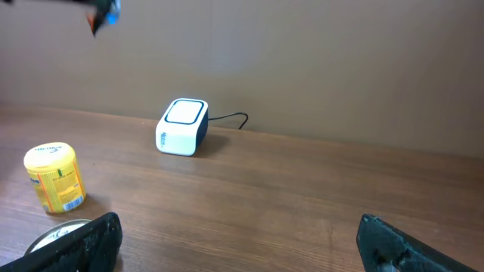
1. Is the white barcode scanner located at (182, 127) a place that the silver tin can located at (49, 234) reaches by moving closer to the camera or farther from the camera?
Farther
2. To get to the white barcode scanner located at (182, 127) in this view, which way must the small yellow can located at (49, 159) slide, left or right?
Right
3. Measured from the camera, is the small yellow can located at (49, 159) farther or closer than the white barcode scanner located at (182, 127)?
Closer
